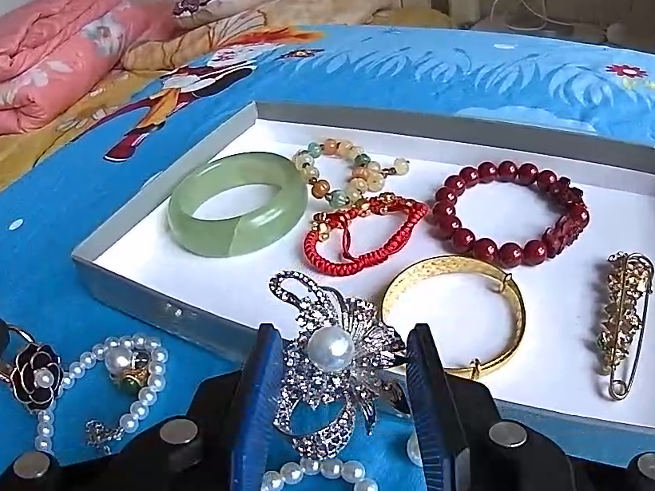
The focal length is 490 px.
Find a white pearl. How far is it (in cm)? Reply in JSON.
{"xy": [331, 346], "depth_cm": 11.4}
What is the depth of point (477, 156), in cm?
27.7
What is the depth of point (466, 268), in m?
0.212
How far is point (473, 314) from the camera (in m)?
0.196
